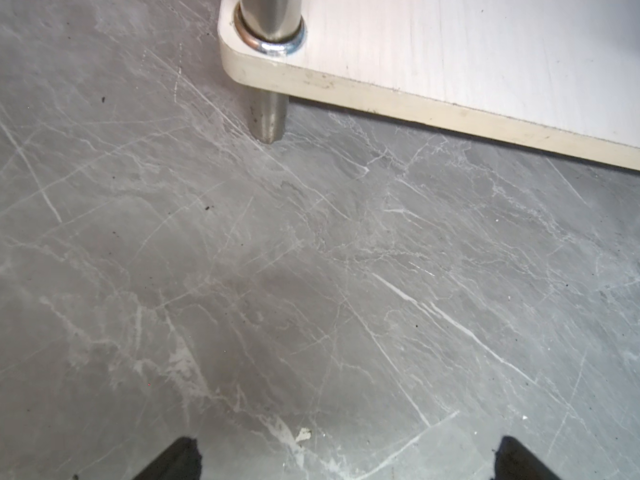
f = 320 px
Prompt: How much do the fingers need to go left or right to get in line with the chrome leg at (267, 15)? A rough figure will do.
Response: From here, 3cm left.

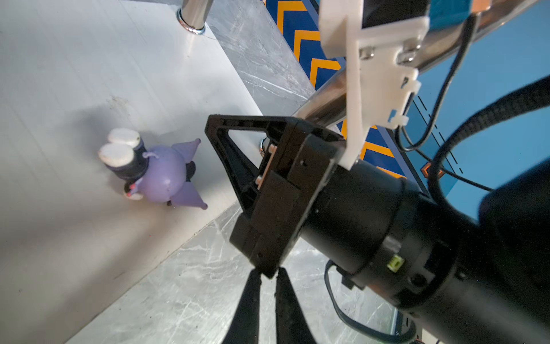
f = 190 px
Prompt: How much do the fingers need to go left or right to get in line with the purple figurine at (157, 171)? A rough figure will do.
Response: From here, 7cm left.

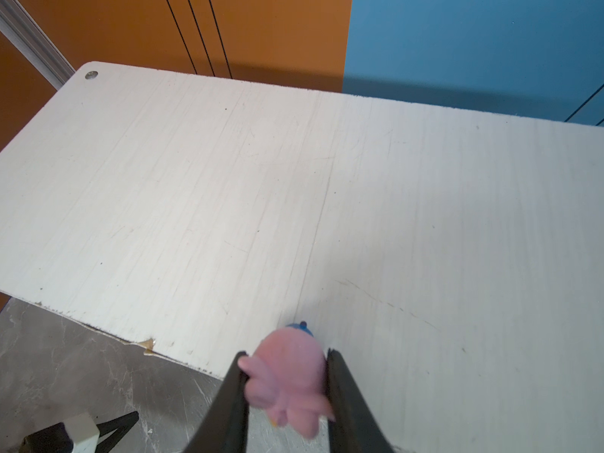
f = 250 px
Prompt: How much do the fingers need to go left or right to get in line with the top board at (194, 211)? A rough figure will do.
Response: From here, 6cm left.

